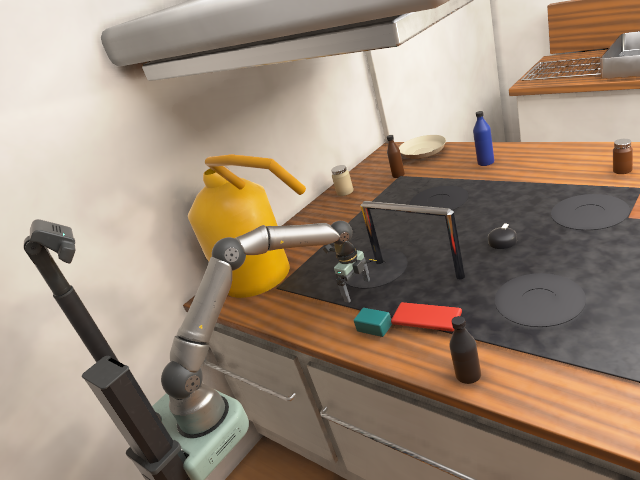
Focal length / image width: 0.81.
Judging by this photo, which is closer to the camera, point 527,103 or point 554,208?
point 554,208

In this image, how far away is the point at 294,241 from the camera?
1587mm

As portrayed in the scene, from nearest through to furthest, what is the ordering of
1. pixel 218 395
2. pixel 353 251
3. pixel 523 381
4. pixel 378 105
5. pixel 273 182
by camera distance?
1. pixel 523 381
2. pixel 218 395
3. pixel 353 251
4. pixel 273 182
5. pixel 378 105

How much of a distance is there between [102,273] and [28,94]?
0.650 metres

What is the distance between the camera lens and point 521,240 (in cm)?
190.5

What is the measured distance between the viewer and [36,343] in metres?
1.764

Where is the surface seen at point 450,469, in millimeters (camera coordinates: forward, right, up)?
(1554, 388, -683)

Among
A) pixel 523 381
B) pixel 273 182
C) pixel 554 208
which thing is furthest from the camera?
pixel 273 182

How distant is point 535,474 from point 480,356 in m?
0.332

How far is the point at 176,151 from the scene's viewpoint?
6.835ft

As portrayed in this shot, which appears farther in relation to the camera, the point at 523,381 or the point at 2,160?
the point at 2,160

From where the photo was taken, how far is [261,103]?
2.390m

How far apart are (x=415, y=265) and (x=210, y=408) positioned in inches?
35.32

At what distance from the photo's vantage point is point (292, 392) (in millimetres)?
2060

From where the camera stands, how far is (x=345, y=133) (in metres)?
2.874

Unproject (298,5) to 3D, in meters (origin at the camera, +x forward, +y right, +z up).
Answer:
(1.223, -0.050, 0.549)

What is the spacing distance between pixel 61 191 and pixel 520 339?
1.540m

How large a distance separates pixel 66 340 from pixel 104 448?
0.478 metres

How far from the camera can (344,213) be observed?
2.508m

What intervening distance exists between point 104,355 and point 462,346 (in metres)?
0.977

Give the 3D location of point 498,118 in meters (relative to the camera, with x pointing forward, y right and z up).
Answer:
(4.262, 1.457, 0.992)

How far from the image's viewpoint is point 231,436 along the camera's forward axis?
5.038ft

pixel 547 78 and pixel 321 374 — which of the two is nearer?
pixel 321 374
